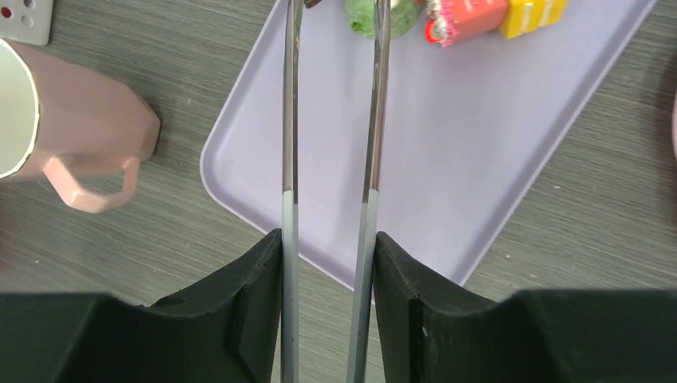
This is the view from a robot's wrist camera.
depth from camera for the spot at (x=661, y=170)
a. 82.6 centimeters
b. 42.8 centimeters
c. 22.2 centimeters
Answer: c
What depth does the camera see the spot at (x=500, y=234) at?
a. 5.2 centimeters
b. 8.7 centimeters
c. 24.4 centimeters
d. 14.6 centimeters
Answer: c
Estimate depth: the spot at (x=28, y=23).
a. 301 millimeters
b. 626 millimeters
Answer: a
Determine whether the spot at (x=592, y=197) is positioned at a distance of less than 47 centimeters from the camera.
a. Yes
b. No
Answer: a
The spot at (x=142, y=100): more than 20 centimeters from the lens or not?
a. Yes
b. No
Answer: a
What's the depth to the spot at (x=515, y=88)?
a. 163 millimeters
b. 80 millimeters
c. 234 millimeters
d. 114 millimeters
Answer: c
